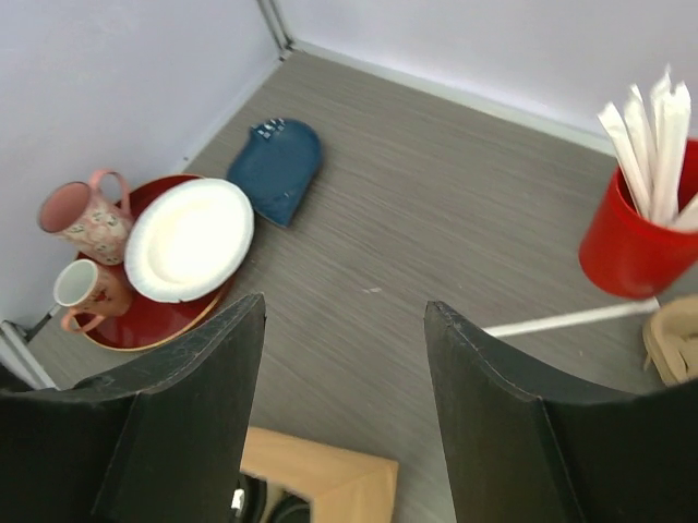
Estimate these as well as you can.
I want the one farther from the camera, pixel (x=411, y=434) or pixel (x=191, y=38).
Pixel (x=191, y=38)
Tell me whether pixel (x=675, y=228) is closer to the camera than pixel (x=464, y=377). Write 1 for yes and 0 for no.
0
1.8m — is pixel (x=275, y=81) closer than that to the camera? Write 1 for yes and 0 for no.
1
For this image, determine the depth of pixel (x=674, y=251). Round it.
0.38m
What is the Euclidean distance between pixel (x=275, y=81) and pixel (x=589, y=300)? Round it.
0.65m
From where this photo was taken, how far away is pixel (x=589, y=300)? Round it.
0.50m
